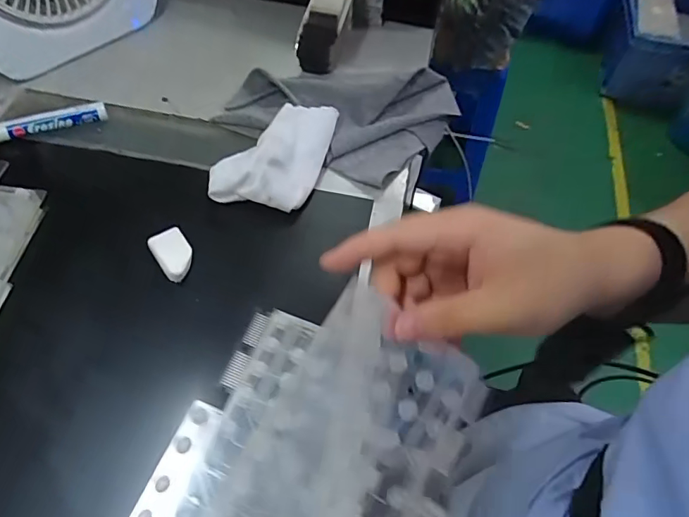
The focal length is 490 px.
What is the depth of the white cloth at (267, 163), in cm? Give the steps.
Edges: (209, 197), (337, 111)
True size ≈ 12.7 cm
Size in pixels = √((337 - 209)² + (197 - 111)²) = 154 px
Distance from the camera = focal length · true size / size in pixels = 490 · 12.7 / 154 = 40.4 cm
